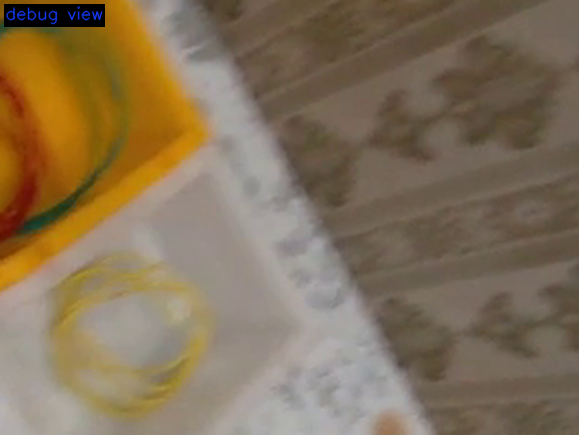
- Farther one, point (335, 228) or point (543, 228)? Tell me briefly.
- Checking point (335, 228) against point (543, 228), the farther from the camera turns out to be point (335, 228).
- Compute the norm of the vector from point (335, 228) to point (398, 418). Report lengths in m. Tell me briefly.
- Point (398, 418) lies at a distance from point (335, 228) of about 0.142 m.
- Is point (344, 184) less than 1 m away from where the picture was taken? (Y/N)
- Y
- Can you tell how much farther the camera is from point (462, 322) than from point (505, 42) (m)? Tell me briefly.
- Compared with point (505, 42), point (462, 322) is farther from the lens by 0.107 m.
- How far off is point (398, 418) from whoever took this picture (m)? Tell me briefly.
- The estimated depth of point (398, 418) from the camera is 0.621 m.
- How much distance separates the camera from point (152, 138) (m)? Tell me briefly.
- From where the picture was taken, point (152, 138) is about 0.441 m away.
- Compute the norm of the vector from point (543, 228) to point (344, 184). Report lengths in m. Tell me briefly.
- The Euclidean distance from point (543, 228) to point (344, 184) measures 0.127 m.
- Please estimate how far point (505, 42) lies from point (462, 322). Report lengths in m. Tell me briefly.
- As the crow flies, point (505, 42) to point (462, 322) is 0.193 m.
